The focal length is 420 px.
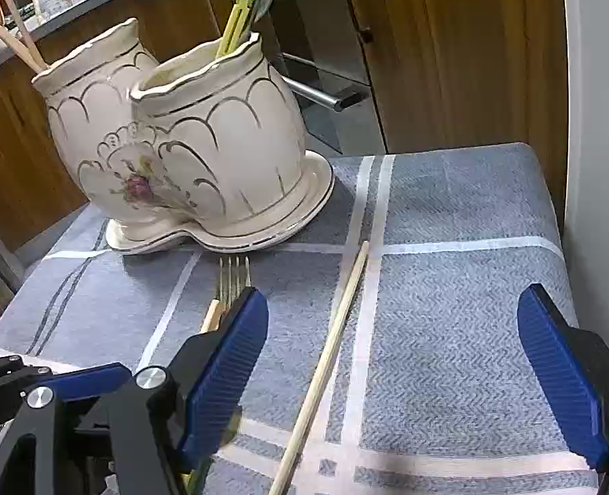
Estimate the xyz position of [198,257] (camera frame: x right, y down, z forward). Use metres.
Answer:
(-0.073, 0.008, 0.282)

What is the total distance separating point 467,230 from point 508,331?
0.233ft

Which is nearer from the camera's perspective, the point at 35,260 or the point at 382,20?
the point at 382,20

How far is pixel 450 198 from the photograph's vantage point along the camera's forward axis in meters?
0.238

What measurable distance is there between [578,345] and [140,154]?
226 mm

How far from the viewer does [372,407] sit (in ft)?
0.530

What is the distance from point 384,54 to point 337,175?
333mm

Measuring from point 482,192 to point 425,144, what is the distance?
35.8 cm

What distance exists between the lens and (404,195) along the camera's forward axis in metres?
0.253

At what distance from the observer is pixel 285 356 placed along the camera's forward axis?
198 millimetres

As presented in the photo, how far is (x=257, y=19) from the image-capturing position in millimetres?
213

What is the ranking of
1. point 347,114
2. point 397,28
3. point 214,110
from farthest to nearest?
point 347,114
point 397,28
point 214,110

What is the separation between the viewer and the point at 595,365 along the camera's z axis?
0.071 metres

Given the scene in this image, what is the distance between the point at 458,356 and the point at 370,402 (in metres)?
0.042

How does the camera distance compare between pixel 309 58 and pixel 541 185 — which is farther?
pixel 309 58

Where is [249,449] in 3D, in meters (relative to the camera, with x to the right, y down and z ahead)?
(-0.027, 0.087, 0.166)

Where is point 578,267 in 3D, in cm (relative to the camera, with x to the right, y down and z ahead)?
(18.9, 2.0, 24.9)

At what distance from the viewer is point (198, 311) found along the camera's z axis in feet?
0.795

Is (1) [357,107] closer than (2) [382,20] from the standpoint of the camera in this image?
No

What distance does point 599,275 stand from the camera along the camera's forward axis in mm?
228

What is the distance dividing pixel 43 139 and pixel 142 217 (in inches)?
56.82

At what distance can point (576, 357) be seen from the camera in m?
0.074

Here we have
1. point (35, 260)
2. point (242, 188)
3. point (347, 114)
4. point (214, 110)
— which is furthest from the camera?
point (35, 260)
